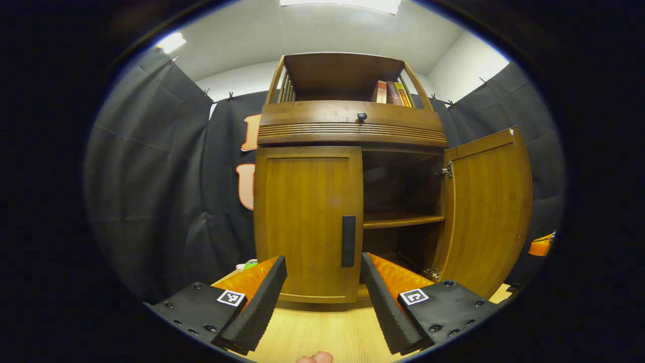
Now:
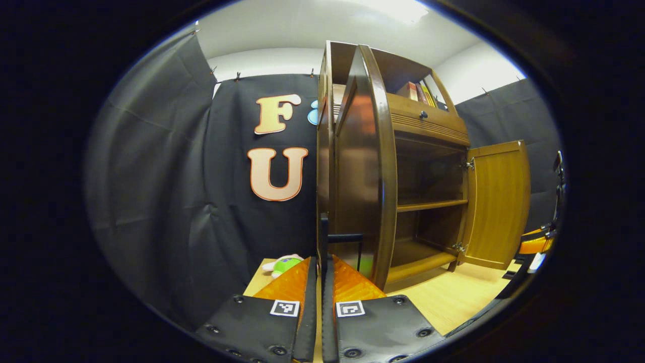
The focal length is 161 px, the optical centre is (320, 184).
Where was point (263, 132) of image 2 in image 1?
[248, 149]
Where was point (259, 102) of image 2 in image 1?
[246, 120]
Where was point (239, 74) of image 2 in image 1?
[231, 94]
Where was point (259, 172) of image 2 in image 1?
[245, 185]
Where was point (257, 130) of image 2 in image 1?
[243, 147]
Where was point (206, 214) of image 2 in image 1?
[203, 219]
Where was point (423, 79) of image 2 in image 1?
[399, 76]
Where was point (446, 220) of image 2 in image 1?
[425, 238]
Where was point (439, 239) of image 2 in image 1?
[418, 259]
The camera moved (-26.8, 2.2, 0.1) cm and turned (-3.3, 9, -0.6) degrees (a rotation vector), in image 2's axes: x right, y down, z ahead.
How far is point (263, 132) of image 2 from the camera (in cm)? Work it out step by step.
Match in image 1: (248, 149)
Lens distortion: too large to triangulate
Estimated depth ≈ 84.2 cm
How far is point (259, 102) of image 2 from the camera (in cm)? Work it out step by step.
Match in image 1: (246, 120)
Lens distortion: too large to triangulate
Estimated depth ≈ 85.5 cm
